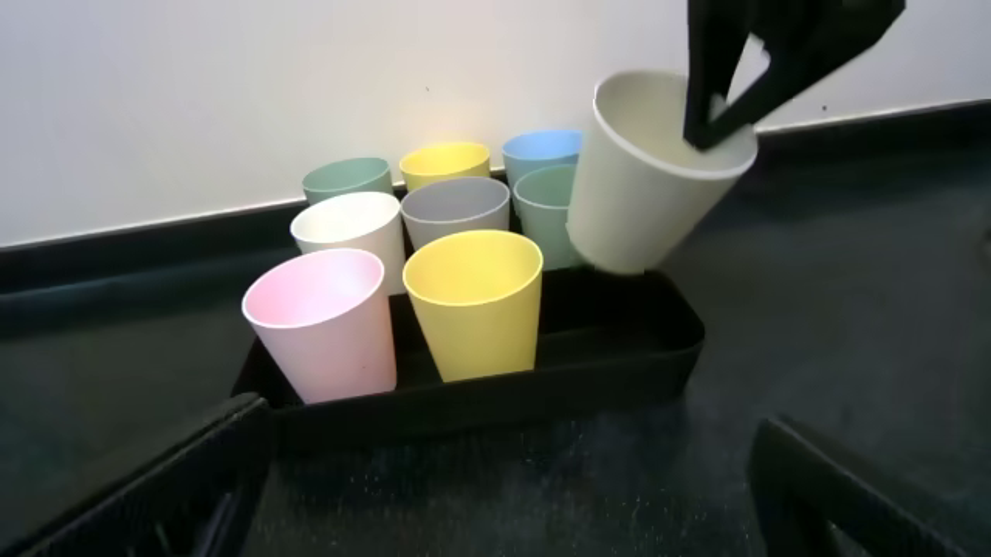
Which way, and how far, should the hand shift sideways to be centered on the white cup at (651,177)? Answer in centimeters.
5.9 cm to the right
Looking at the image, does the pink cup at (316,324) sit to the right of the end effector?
No
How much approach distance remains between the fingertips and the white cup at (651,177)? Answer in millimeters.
Approx. 137 mm
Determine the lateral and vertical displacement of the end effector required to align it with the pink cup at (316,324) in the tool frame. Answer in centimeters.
8.8 cm to the left / 5.0 cm down
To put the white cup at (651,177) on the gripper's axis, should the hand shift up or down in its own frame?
Up
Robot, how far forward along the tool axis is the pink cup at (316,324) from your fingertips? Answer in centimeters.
Approx. 12.6 cm
